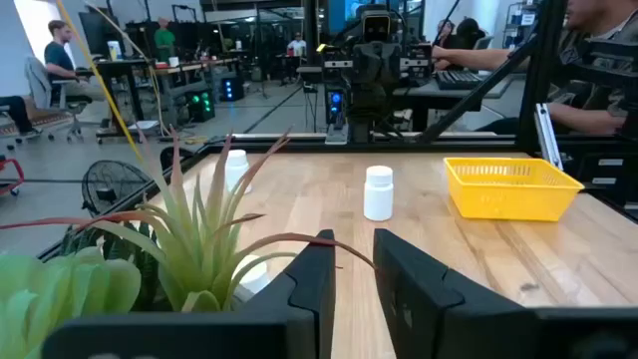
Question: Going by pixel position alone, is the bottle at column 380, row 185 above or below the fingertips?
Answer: above

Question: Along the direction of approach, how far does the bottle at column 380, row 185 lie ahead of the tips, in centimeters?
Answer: 31.8 centimeters

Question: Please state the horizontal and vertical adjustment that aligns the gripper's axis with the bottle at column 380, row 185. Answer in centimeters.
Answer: 6.9 centimeters to the right; 9.9 centimeters down

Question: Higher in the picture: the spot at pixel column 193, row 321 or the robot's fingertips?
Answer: the robot's fingertips

